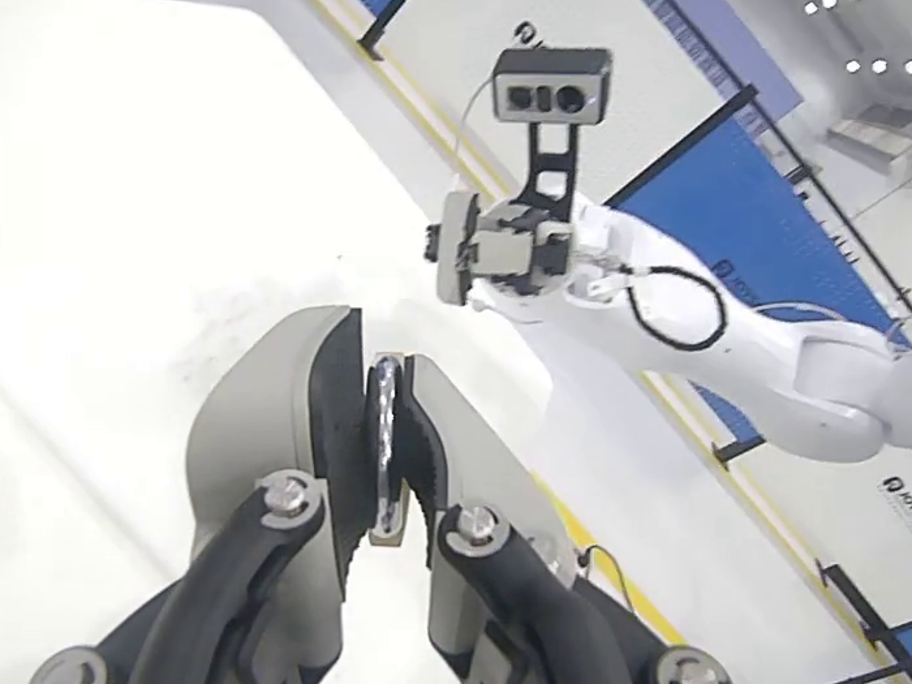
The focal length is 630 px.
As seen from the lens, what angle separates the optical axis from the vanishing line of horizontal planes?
26 degrees
